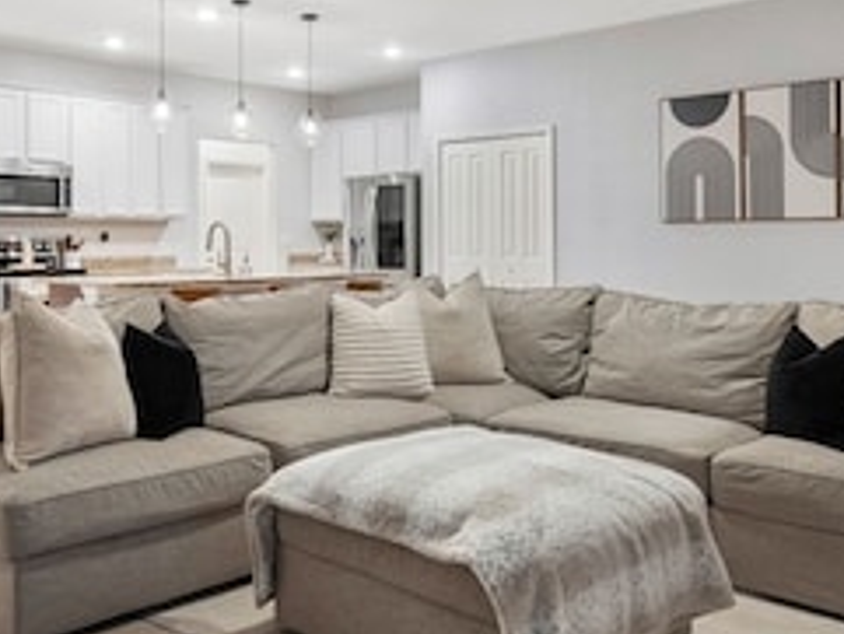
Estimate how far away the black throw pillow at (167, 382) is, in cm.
317.6
